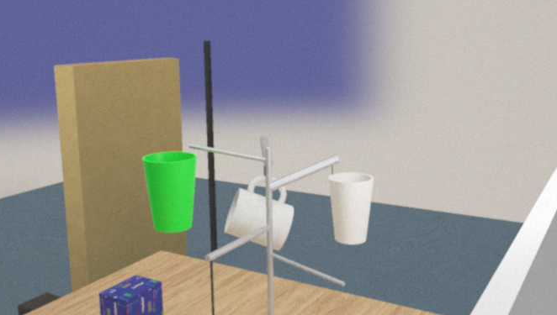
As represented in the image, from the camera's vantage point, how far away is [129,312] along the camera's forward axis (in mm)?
1023

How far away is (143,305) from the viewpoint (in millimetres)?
1054

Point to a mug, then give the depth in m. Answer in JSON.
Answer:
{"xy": [255, 215], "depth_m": 0.957}

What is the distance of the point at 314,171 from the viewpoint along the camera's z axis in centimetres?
91.7

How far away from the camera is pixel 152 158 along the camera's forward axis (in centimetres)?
91.6

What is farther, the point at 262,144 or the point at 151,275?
the point at 151,275

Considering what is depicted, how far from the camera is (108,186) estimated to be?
7.661 feet

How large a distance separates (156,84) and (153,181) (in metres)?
1.721

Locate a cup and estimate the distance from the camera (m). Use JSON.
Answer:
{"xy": [171, 189], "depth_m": 0.868}

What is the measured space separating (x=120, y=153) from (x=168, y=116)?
32.3cm

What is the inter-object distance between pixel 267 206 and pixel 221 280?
0.671m

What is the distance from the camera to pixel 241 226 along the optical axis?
3.141ft

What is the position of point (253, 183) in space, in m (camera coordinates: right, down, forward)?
(-0.041, 0.043, 0.977)

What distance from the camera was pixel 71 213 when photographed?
2.277 metres

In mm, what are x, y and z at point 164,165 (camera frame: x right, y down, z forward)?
(-165, 12, 856)

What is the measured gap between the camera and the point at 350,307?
4.478 feet

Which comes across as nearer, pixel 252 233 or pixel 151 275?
pixel 252 233

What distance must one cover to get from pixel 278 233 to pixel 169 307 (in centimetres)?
52.0
